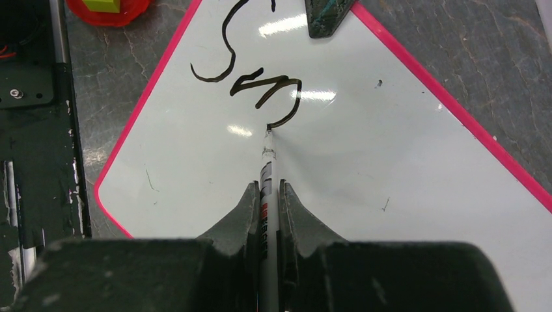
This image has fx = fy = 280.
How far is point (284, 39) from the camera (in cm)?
17.2
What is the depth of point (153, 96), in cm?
21.9
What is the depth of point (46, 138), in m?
0.317
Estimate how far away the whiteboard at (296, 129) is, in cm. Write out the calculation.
Physical span ≈ 26.3 cm
Opposite edges: (140, 100), (527, 173)
Span in pixels = √((527 - 140)² + (173 - 100)²) = 394 px
Depth = focal length · physical span / span in pixels = 280 · 26.3 / 394 = 18.7 cm
